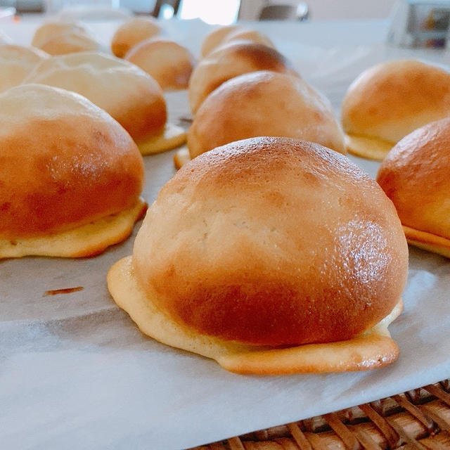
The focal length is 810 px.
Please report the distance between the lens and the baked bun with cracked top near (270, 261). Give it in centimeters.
23.4 cm
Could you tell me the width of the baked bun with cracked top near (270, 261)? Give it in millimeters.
85 mm
